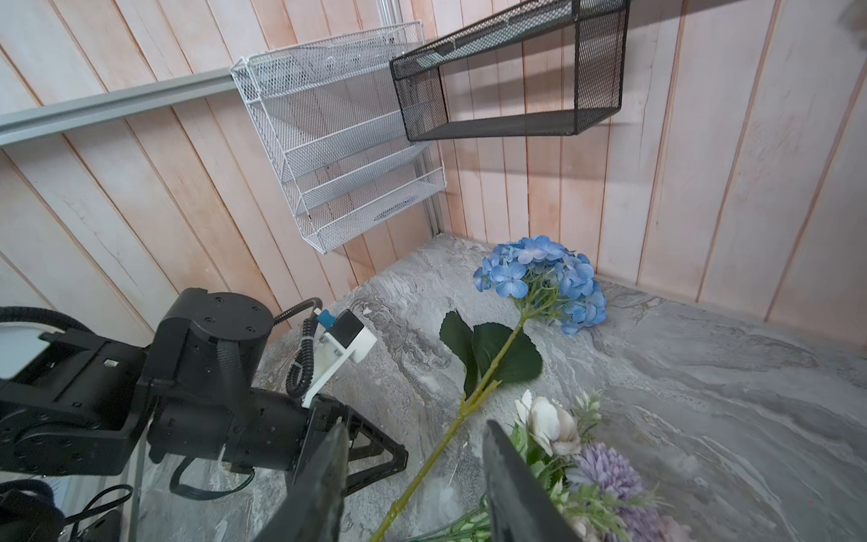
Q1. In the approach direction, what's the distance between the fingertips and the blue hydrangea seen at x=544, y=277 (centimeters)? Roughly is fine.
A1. 29 centimeters

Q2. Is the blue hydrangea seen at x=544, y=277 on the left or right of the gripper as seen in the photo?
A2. right

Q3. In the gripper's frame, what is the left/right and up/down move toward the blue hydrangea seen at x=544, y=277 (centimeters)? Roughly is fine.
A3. 18 centimeters to the right, 10 centimeters down

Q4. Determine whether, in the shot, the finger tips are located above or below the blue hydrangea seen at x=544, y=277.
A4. below

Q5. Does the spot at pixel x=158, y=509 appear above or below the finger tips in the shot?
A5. below

